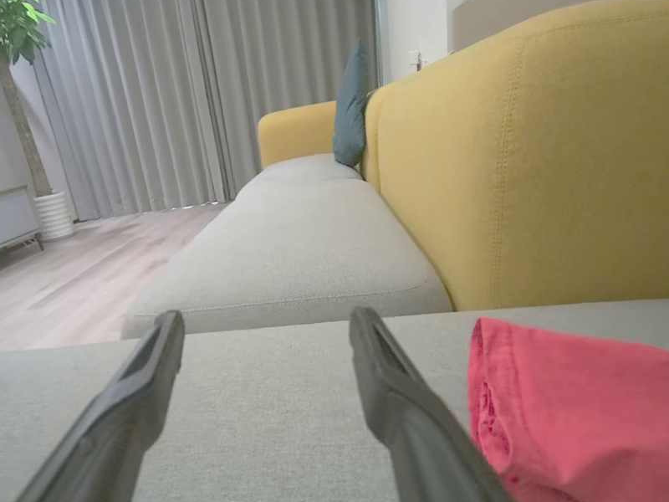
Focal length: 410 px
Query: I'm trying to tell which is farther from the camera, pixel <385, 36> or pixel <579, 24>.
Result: pixel <385, 36>
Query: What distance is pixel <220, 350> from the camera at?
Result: ~1.4 feet
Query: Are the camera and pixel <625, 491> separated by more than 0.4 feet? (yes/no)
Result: yes
